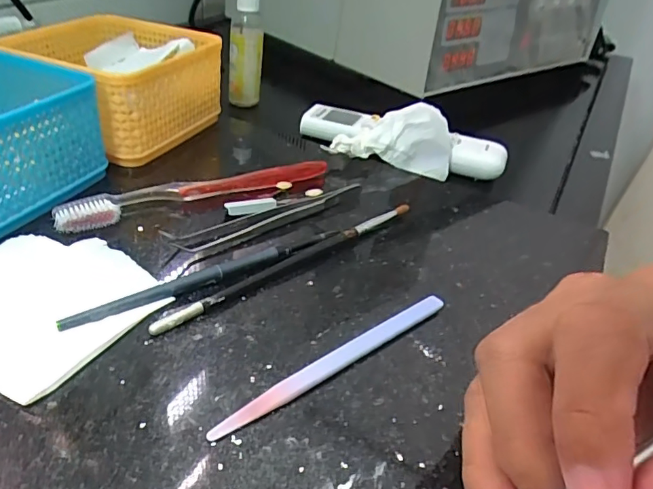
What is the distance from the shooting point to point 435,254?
1.002 ft

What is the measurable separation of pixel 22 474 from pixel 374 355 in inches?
5.98

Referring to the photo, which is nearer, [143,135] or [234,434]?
[234,434]

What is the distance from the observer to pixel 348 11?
2.075 ft

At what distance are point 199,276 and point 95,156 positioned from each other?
0.428ft

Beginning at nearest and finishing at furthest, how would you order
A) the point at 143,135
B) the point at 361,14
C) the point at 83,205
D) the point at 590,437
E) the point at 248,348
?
1. the point at 590,437
2. the point at 248,348
3. the point at 83,205
4. the point at 143,135
5. the point at 361,14

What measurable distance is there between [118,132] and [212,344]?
7.35 inches

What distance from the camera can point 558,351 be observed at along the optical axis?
133mm

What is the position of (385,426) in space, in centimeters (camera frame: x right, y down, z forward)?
(2.3, 7.4, 19.7)

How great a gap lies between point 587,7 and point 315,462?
0.687 metres

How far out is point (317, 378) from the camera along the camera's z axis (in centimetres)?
20.9

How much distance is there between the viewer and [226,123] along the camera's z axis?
1.466ft

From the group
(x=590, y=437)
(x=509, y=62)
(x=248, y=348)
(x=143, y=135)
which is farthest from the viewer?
(x=509, y=62)

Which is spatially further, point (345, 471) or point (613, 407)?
point (345, 471)

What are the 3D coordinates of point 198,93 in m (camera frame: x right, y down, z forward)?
(-0.101, -0.116, 0.382)

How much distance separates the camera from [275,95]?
2.078ft

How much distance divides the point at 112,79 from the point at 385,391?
0.818ft

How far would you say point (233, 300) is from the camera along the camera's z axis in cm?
24.2

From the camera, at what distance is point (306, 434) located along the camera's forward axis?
18.7 centimetres

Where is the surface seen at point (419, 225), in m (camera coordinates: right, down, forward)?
(0.057, -0.011, 0.332)

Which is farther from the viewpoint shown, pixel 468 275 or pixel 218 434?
pixel 468 275

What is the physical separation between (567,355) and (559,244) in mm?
224

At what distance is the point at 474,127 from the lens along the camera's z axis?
0.591 metres
